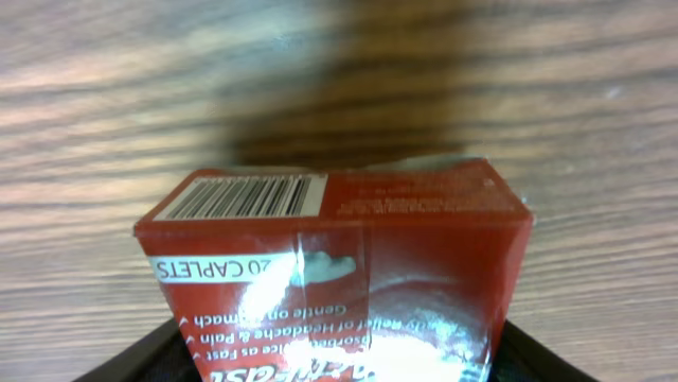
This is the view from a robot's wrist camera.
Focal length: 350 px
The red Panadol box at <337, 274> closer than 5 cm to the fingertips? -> yes
